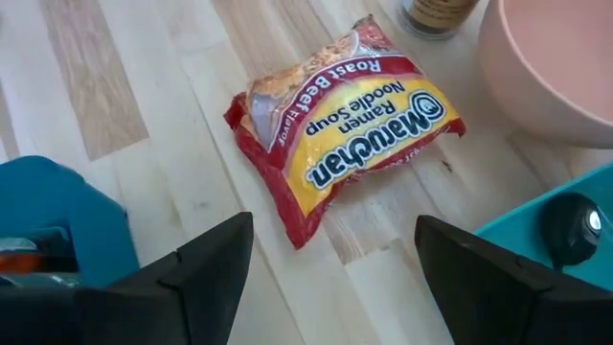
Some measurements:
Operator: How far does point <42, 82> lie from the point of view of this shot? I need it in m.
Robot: 0.244 m
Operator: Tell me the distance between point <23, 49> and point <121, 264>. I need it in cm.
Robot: 21.1 cm
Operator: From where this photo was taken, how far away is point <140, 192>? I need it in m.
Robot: 0.221 m
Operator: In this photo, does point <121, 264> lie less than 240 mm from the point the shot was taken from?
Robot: yes
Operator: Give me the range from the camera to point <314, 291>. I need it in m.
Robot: 0.204 m
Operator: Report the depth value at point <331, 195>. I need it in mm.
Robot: 170 mm
